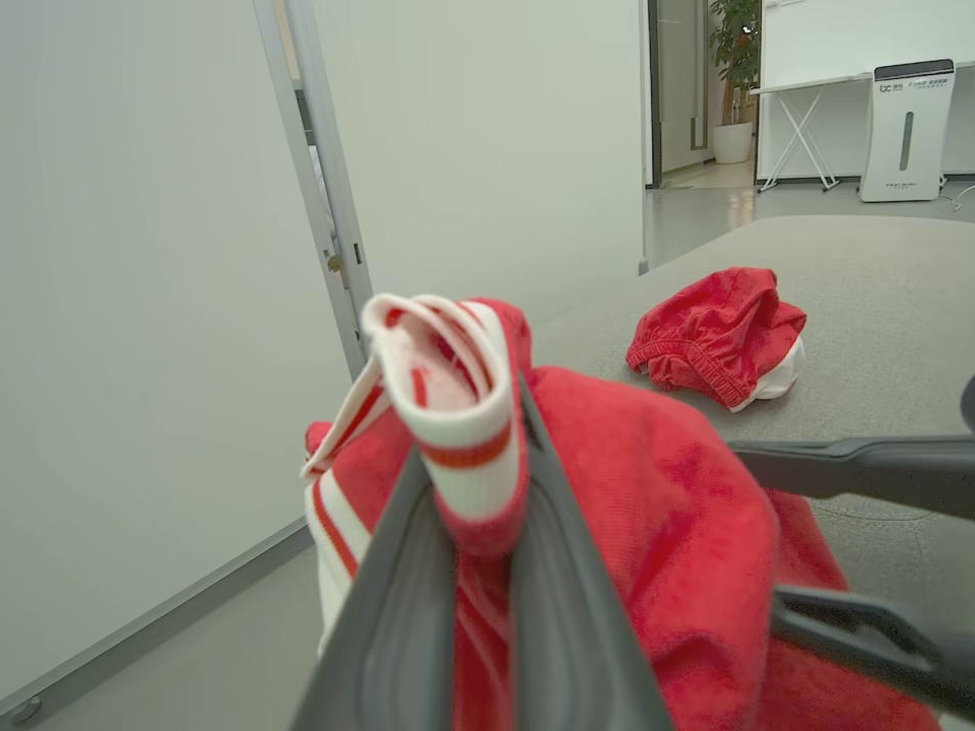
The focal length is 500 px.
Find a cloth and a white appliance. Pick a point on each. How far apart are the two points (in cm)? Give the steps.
Cloth: pixel (716, 346), depth ≈ 44.9 cm
White appliance: pixel (910, 84), depth ≈ 242.9 cm
Difference in the image plane ≈ 245.0 cm
Depth difference = 242.9 - 44.9 = 198.0 cm
Distance = sqrt(difference in the image plane^2 + depth difference^2) = sqrt(245.0^2 + 198.0^2) = 315.0 cm
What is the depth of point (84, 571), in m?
0.640
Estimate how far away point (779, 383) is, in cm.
44.4
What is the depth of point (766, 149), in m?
3.484
